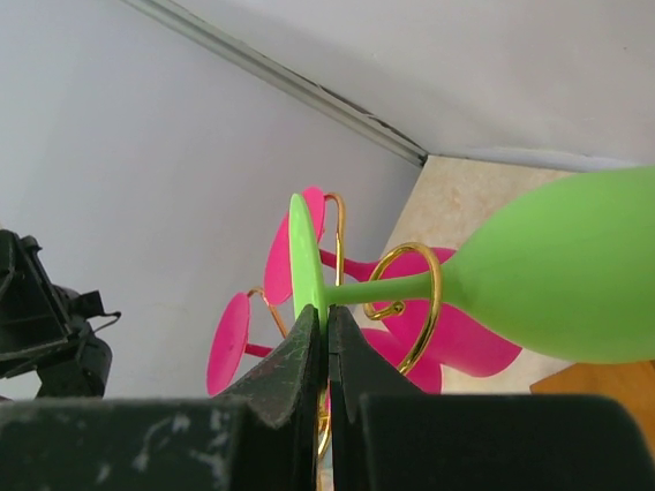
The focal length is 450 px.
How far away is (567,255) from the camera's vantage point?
14.5cm

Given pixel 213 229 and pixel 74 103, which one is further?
pixel 213 229

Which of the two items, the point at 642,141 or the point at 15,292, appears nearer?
the point at 15,292

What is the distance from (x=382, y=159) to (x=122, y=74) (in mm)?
468

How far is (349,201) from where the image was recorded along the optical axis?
883mm

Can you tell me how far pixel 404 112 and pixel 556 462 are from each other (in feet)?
2.384

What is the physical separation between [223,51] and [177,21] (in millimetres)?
78

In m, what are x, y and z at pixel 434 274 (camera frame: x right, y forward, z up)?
(0.039, 0.164, -0.011)

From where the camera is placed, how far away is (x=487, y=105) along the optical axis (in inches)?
20.86

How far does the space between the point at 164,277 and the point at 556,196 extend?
0.748 m

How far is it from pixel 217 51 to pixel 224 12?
0.108 meters

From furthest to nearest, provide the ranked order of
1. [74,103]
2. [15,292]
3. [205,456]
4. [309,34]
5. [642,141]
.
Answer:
[74,103] > [309,34] > [642,141] > [15,292] > [205,456]

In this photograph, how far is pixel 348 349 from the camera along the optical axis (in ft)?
0.331

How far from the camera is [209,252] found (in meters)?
0.821

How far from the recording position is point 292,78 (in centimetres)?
76.9

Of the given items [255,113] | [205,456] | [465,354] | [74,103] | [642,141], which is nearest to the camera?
[205,456]

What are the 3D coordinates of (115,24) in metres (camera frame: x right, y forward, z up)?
(-0.318, 0.687, 0.332)

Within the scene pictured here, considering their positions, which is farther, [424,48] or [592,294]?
[424,48]

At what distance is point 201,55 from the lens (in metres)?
0.735

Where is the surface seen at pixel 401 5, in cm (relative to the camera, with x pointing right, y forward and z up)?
(6.7, 40.1, 21.5)

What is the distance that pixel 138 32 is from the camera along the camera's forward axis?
699 mm

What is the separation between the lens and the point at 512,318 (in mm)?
155

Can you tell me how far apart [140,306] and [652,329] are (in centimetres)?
79.7
